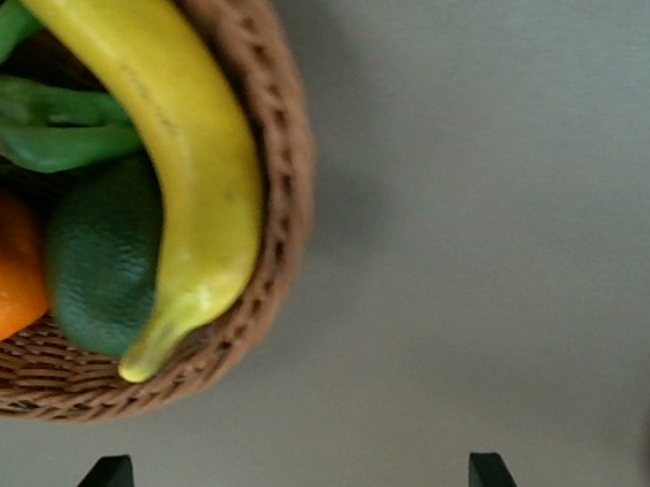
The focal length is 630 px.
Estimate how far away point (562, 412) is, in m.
0.35
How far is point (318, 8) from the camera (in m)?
0.27
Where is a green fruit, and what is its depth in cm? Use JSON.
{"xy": [107, 223], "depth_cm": 24.0}
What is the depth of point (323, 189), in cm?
30.4
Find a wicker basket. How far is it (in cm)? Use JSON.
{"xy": [33, 376], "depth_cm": 28.8}
